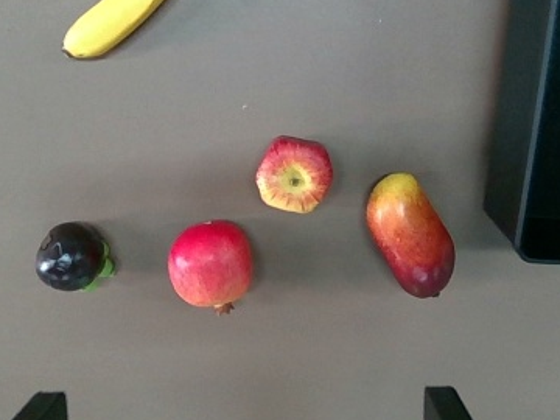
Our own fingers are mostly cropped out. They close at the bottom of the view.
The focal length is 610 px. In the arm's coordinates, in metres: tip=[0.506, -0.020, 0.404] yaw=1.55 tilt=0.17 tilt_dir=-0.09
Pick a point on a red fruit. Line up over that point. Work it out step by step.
Red fruit: at (212, 252)
Going straight down, the gripper lands at: (279, 140)
Offset right in the image: about -0.060 m
Offset up in the image: about -0.094 m
Image right, in the arm's axes = (cos(yaw), sin(yaw)) = (cos(1.55), sin(1.55)) = (0.021, 1.000)
Image up, in the arm's axes = (-sin(yaw), cos(yaw)) = (-1.000, 0.021)
Move = offset right * image right + offset up * image up = -0.060 * (0.021, 1.000) + (-0.094) * (-1.000, 0.021) = (0.093, -0.062) m
New position = tip + move = (0.506, -0.020) + (0.093, -0.062) = (0.599, -0.082) m
Length of the move = sqrt(0.093^2 + (-0.062)^2) = 0.112 m
Lined up to begin with (within 0.02 m)? 0.112 >= 0.02, so no
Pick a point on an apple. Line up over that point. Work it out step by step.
Apple: at (294, 168)
Going straight down, the gripper lands at: (279, 140)
Offset right in the image: about 0.012 m
Offset up in the image: about -0.022 m
Image right, in the arm's axes = (cos(yaw), sin(yaw)) = (cos(1.55), sin(1.55)) = (0.021, 1.000)
Image up, in the arm's axes = (-sin(yaw), cos(yaw)) = (-1.000, 0.021)
Move = offset right * image right + offset up * image up = 0.012 * (0.021, 1.000) + (-0.022) * (-1.000, 0.021) = (0.022, 0.012) m
New position = tip + move = (0.506, -0.020) + (0.022, 0.012) = (0.528, -0.008) m
Length of the move = sqrt(0.022^2 + 0.012^2) = 0.025 m
Lined up to begin with (within 0.02 m)? 0.025 >= 0.02, so no
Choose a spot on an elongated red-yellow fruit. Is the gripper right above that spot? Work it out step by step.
Elongated red-yellow fruit: at (413, 238)
Going straight down, the gripper lands at: (279, 140)
Offset right in the image: about 0.116 m
Offset up in the image: about -0.088 m
Image right, in the arm's axes = (cos(yaw), sin(yaw)) = (cos(1.55), sin(1.55)) = (0.021, 1.000)
Image up, in the arm's axes = (-sin(yaw), cos(yaw)) = (-1.000, 0.021)
Move = offset right * image right + offset up * image up = 0.116 * (0.021, 1.000) + (-0.088) * (-1.000, 0.021) = (0.090, 0.114) m
New position = tip + move = (0.506, -0.020) + (0.090, 0.114) = (0.596, 0.094) m
Length of the move = sqrt(0.090^2 + 0.114^2) = 0.145 m
Lined up (within 0.02 m)? 0.145 >= 0.02, so no
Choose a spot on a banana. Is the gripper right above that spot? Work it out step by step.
Banana: at (122, 11)
Going straight down, the gripper lands at: (279, 140)
Offset right in the image: about -0.129 m
Offset up in the image: about 0.110 m
Image right, in the arm's axes = (cos(yaw), sin(yaw)) = (cos(1.55), sin(1.55)) = (0.021, 1.000)
Image up, in the arm's axes = (-sin(yaw), cos(yaw)) = (-1.000, 0.021)
Move = offset right * image right + offset up * image up = -0.129 * (0.021, 1.000) + 0.110 * (-1.000, 0.021) = (-0.113, -0.127) m
New position = tip + move = (0.506, -0.020) + (-0.113, -0.127) = (0.393, -0.147) m
Length of the move = sqrt((-0.113)^2 + (-0.127)^2) = 0.170 m
Lined up (within 0.02 m)? 0.170 >= 0.02, so no
